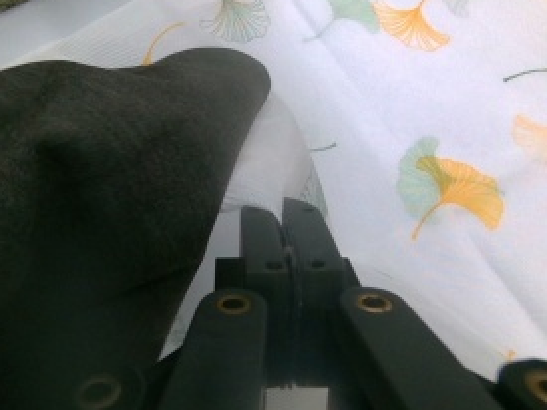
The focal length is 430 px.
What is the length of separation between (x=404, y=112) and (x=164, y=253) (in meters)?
0.189

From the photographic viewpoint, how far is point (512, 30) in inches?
11.84

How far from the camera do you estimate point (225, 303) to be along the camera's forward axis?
7.4 centimetres

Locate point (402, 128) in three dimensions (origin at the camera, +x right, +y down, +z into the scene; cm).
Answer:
(7.8, -4.6, 26.9)

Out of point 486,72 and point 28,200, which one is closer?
point 28,200

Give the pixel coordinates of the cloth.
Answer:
(16, 217)

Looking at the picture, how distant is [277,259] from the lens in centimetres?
8.6

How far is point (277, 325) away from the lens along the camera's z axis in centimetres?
8.1

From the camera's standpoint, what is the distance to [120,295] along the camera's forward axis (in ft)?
0.446

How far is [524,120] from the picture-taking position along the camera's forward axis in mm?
276

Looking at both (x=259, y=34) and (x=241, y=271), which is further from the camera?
(x=259, y=34)

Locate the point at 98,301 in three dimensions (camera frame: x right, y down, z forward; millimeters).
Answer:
(-54, 30, 128)

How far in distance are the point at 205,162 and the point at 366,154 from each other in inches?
5.12

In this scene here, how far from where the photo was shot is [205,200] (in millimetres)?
156

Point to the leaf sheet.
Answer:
(462, 120)

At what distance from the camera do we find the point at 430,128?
0.270m

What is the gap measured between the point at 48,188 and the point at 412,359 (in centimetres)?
9.5

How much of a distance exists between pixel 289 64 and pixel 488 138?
0.424 ft

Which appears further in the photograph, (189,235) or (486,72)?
(486,72)
